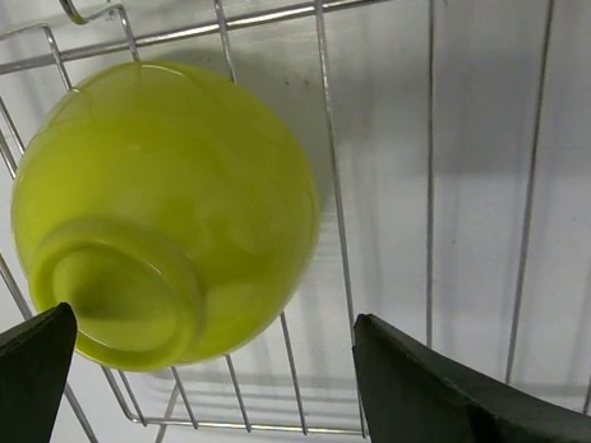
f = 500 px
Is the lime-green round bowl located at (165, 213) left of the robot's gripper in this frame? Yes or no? yes
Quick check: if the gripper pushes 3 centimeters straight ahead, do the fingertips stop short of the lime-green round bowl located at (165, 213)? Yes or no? no
